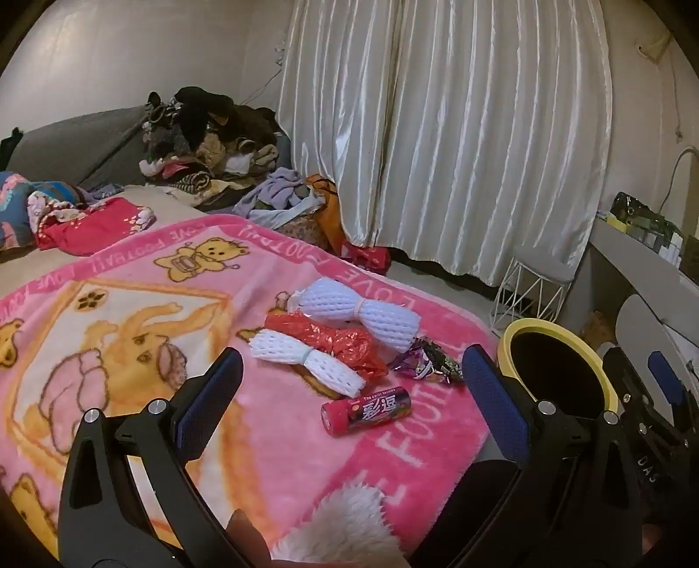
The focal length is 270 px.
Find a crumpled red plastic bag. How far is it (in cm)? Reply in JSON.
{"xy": [336, 343], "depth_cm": 29.8}
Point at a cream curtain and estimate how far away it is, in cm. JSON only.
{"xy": [436, 131], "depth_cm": 126.9}
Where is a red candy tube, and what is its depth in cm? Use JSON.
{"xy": [366, 410], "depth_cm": 24.4}
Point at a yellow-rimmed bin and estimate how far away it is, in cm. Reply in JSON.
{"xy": [563, 372], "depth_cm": 39.4}
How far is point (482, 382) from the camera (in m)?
0.088
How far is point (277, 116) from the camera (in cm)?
169.4
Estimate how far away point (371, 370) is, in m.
0.296
